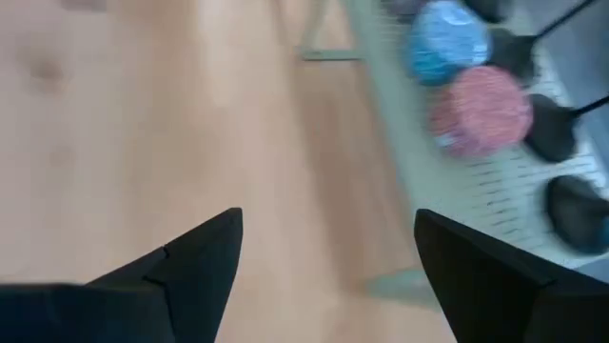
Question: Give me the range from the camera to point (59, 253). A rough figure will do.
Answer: It's roughly 26cm from the lens.

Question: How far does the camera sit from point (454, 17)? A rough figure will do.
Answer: 23cm or so.

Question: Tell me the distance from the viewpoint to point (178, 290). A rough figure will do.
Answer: It's about 6cm away.

